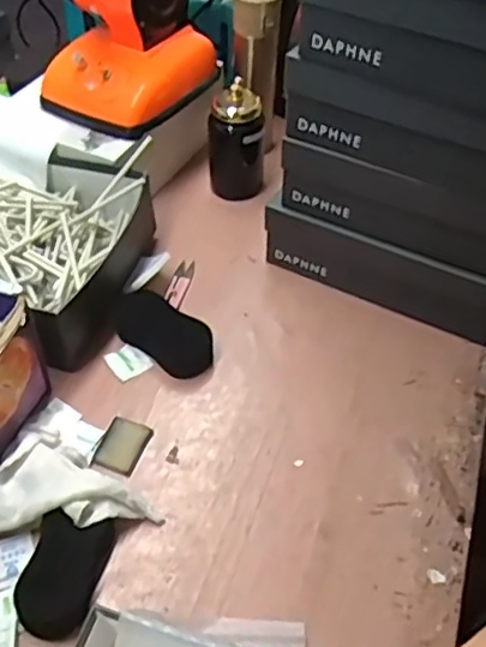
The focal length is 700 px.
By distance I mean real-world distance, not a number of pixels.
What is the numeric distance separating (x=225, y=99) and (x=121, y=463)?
19.39 inches

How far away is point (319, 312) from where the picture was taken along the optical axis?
0.85 meters

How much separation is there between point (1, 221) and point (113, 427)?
12.39 inches

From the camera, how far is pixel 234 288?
2.875 feet

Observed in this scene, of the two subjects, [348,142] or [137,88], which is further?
[137,88]

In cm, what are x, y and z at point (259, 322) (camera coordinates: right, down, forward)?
(2.0, -0.1, 84.9)

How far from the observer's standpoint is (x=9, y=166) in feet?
3.02

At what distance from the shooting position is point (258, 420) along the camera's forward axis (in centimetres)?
75.0

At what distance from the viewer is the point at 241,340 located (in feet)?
2.69

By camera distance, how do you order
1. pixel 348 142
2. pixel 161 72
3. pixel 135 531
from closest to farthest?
pixel 135 531 < pixel 348 142 < pixel 161 72

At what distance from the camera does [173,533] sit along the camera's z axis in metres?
0.67

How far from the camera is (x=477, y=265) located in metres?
0.76

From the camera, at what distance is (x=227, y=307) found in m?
0.86

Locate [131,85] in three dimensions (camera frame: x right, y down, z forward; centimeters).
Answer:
(-14.3, -30.4, 89.2)

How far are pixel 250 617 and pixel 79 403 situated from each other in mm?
296

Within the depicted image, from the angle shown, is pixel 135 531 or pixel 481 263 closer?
pixel 135 531

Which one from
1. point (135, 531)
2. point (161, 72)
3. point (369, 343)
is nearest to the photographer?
point (135, 531)

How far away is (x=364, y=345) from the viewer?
0.81 m

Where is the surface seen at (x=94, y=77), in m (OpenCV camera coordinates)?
(-0.193, -0.319, 0.904)

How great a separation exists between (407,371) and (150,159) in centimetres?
53.9

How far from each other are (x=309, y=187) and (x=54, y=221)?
325 mm

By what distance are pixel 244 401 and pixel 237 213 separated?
31.3 centimetres

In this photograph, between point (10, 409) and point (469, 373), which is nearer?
point (10, 409)
